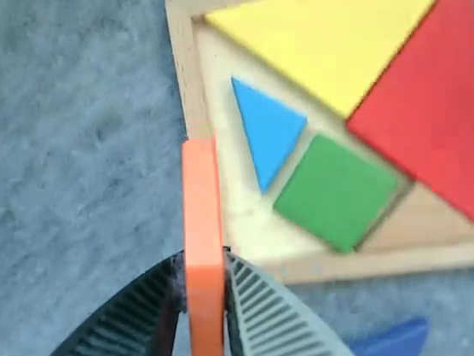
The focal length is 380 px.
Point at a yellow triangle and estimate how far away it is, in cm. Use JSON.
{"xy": [333, 46], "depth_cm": 14.6}
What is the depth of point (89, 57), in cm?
17.2
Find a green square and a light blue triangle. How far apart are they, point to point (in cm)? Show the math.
Green square: pixel (335, 194), depth ≈ 15.3 cm
Light blue triangle: pixel (273, 125), depth ≈ 15.5 cm
Offset in the image plane ≈ 3.7 cm
Depth offset = 15.5 − 15.3 = 0.2 cm
Total distance = √(offset in the image plane² + depth offset²) = √(3.7² + 0.2²) = 3.7 cm
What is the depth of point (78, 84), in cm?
17.4
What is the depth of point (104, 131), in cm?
17.6
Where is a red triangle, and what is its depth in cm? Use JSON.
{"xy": [420, 115], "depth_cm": 14.4}
